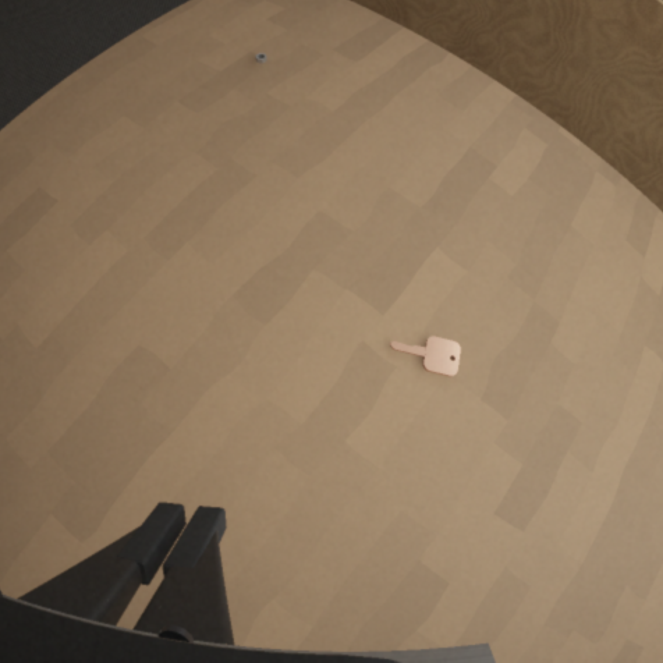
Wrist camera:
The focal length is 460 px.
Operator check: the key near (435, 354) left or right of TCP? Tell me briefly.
Measured against the claw, the key near (435, 354) lies right.
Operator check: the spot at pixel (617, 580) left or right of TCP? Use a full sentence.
Measured against the claw, the spot at pixel (617, 580) lies right.
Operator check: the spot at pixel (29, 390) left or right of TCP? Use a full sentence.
Measured against the claw, the spot at pixel (29, 390) lies left.
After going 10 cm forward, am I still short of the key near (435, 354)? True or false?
True
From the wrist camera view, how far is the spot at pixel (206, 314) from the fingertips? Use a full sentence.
From the fingertips, the distance to the spot at pixel (206, 314) comes to 19.6 cm.
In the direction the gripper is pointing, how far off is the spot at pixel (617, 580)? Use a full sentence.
Along the tool axis, the spot at pixel (617, 580) sits beyond the tool tip by 14.0 cm.
